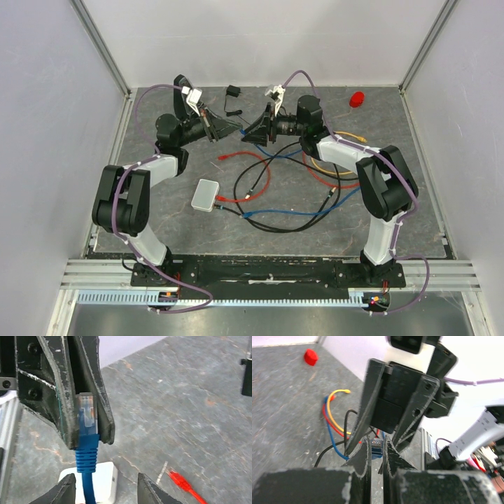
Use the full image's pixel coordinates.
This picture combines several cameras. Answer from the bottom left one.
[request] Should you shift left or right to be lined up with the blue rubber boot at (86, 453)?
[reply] left
